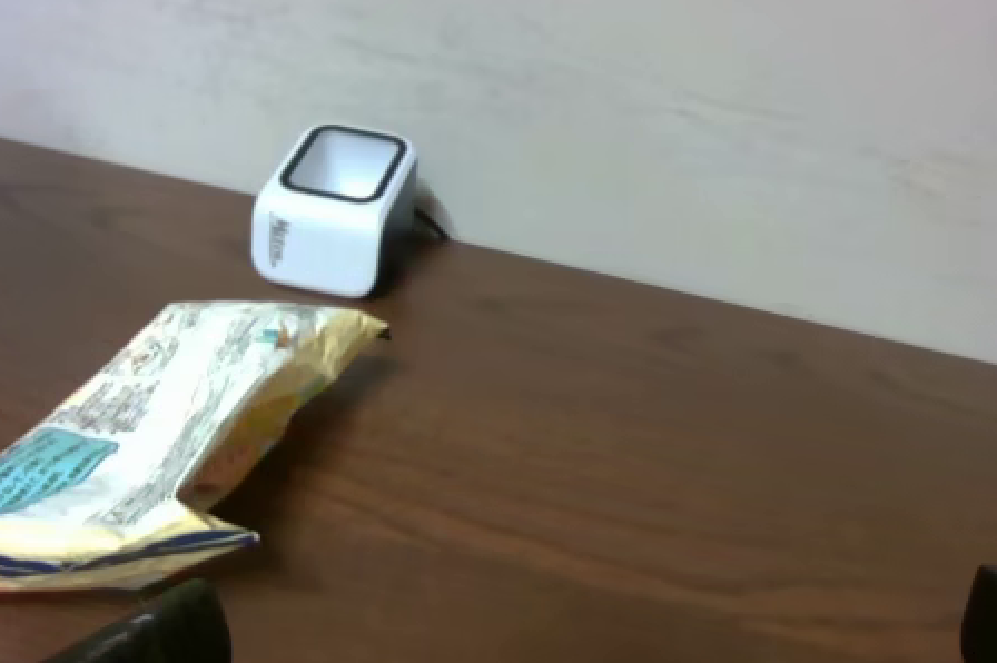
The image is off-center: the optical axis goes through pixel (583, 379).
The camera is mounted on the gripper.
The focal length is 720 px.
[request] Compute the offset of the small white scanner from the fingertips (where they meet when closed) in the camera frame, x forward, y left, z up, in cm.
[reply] 38.7, 16.6, 15.1
